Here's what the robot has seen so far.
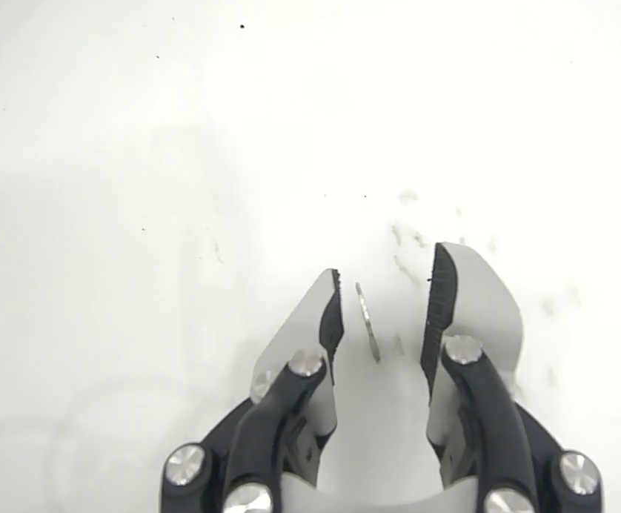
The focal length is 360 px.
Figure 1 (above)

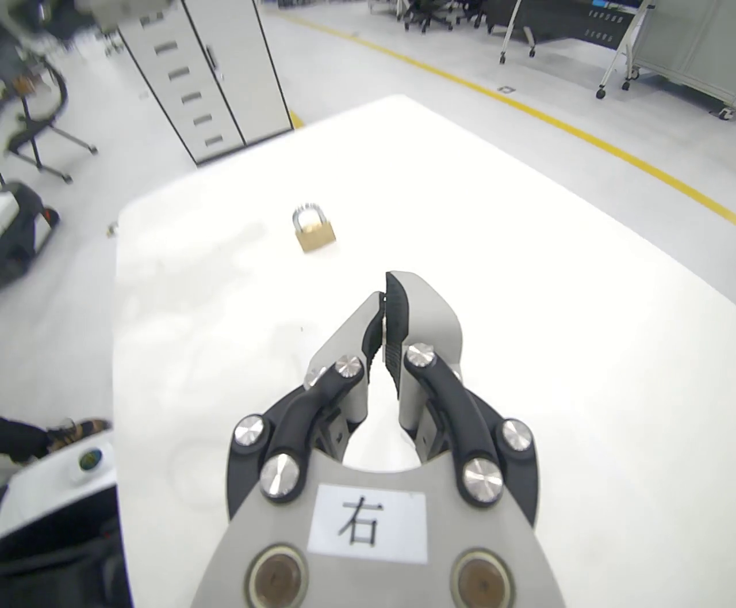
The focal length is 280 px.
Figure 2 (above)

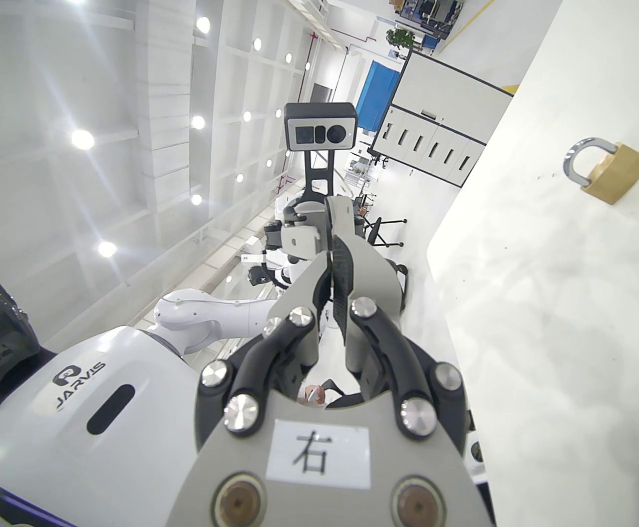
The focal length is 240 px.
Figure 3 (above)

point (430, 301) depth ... 208.6 centimeters
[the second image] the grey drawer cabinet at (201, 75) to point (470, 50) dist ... 272.6 centimeters
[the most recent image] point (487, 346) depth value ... 29.2 centimeters
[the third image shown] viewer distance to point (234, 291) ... 516.8 centimeters
